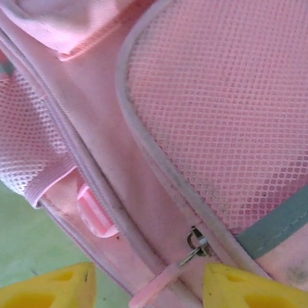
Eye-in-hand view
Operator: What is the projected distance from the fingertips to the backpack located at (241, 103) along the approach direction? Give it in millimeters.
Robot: 35 mm
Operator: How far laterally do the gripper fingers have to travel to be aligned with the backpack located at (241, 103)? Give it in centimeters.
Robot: 3.3 cm to the right
